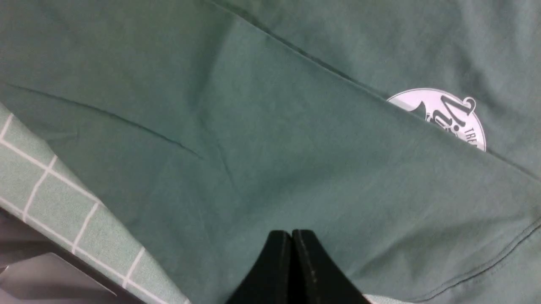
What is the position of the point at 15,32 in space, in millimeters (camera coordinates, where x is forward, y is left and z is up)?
(300, 206, 99)

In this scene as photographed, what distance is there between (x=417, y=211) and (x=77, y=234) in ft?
0.831

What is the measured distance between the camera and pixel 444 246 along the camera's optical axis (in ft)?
0.856

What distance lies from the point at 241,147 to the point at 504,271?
0.644ft

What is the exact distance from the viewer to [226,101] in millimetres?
273

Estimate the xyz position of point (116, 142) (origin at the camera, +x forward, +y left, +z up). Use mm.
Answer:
(291, 123, 12)

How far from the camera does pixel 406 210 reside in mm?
262

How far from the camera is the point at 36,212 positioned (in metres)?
0.302

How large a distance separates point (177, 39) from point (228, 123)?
2.87 inches

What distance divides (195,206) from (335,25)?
164 millimetres

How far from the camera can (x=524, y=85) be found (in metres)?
0.251

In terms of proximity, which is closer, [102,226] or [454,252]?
[454,252]

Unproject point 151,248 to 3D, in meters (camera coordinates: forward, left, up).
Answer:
(0.290, 0.096, -0.068)

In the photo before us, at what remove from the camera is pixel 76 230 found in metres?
0.298

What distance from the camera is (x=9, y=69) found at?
302mm

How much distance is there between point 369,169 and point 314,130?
0.047 m

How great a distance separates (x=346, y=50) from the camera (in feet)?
0.868

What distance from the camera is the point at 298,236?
0.109m

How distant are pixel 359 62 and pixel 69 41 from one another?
0.218m
